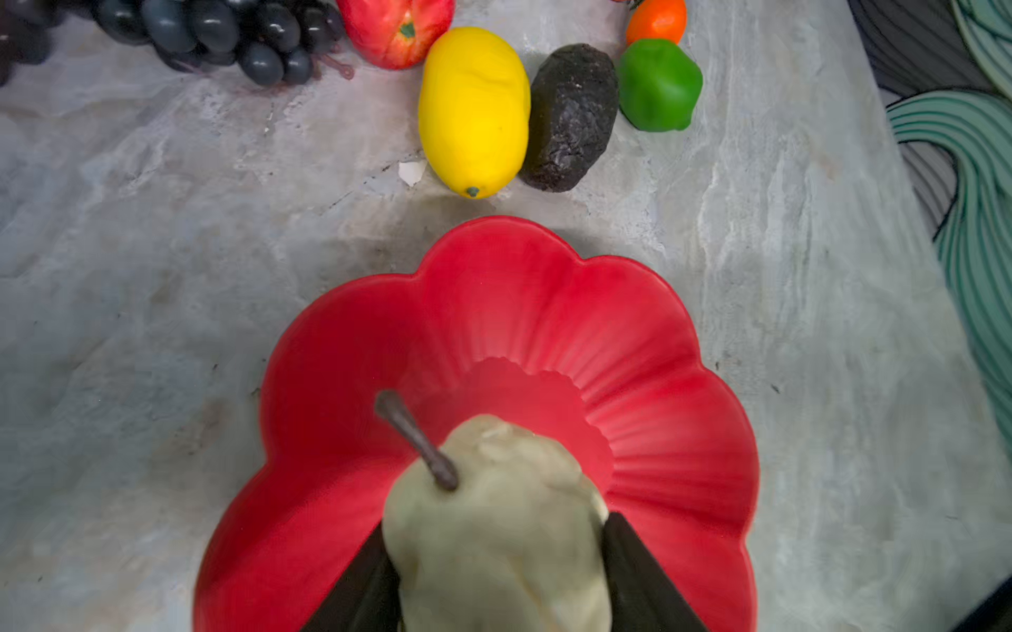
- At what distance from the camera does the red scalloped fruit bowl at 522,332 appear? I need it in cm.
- I'd say 21.2 centimeters.
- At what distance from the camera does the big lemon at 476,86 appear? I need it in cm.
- I'd say 17.6 centimeters.
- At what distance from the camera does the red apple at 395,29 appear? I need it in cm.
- I'd say 19.2 centimeters.
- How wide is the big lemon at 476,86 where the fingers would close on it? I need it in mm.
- Approximately 57 millimeters.
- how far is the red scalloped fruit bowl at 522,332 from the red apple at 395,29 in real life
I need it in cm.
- approx 17.0 centimeters
